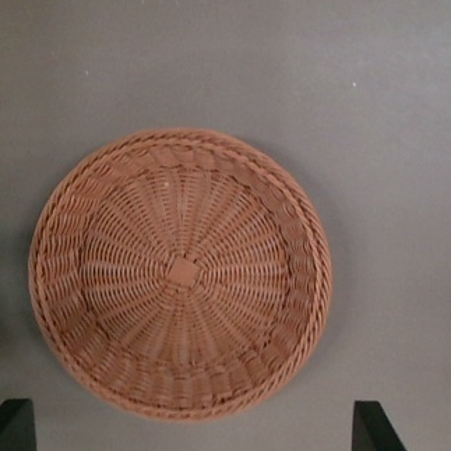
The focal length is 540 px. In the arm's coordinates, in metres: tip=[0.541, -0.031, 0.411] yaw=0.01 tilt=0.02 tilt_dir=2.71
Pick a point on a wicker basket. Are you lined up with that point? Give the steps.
Wicker basket: pixel (180, 259)
Going straight down, the gripper lands at: (232, 226)
Error right in the picture ≈ -0.053 m
Error up in the picture ≈ -0.033 m
Picture right, in the arm's axes = (cos(yaw), sin(yaw)) = (cos(0.01), sin(0.01)) = (1.000, 0.010)
Picture up, in the arm's axes = (-sin(yaw), cos(yaw)) = (-0.010, 1.000)
Move = error right * picture right + error up * picture up = -0.053 * (1.000, 0.010) + (-0.033) * (-0.010, 1.000) = (-0.053, -0.034) m
New position = tip + move = (0.541, -0.031) + (-0.053, -0.034) = (0.488, -0.065) m
Length of the move = sqrt((-0.053)^2 + (-0.034)^2) = 0.063 m
Lined up (within 0.02 m)? 0.063 >= 0.02, so no
